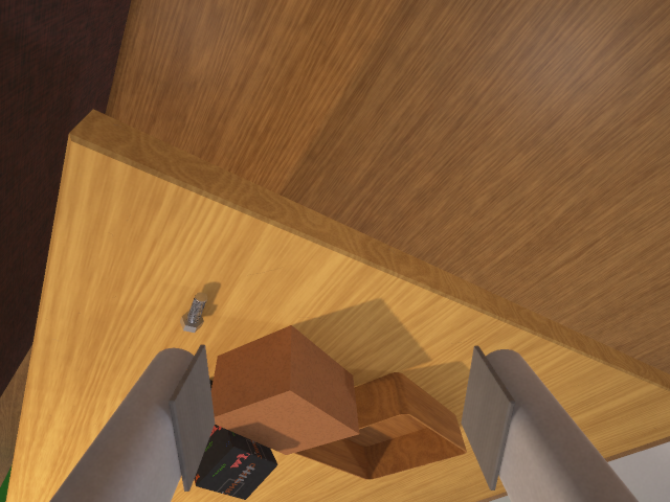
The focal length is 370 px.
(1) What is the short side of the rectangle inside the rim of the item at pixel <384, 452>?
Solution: 11.9cm
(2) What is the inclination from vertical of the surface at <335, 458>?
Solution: 0 degrees
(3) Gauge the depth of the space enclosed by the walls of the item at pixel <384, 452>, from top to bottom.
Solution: 3.5cm
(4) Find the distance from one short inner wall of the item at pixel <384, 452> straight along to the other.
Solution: 13.5cm
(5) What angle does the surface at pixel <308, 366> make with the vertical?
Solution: 0 degrees
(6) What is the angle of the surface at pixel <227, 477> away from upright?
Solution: 59 degrees
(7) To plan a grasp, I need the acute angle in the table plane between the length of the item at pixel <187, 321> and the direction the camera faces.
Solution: 31 degrees
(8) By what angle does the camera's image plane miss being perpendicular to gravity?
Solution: 44 degrees
